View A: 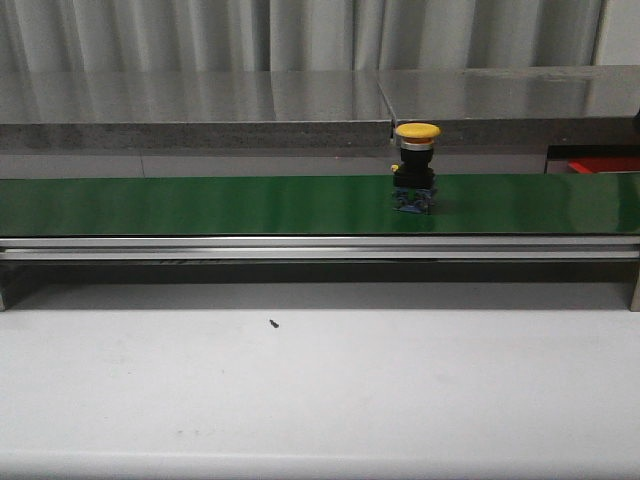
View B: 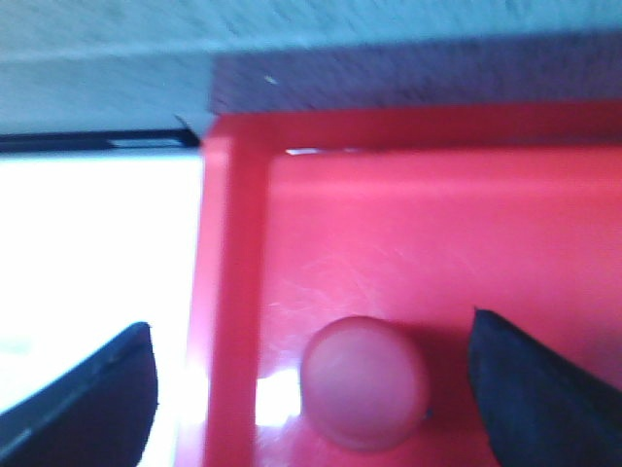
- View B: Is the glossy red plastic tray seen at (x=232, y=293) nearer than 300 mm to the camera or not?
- Yes
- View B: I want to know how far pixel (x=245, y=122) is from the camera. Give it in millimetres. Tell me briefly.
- 217 mm from the camera.
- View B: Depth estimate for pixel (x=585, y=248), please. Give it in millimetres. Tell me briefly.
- I'd say 207 mm.
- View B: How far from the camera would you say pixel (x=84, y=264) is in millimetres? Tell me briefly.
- Estimated at 253 mm.
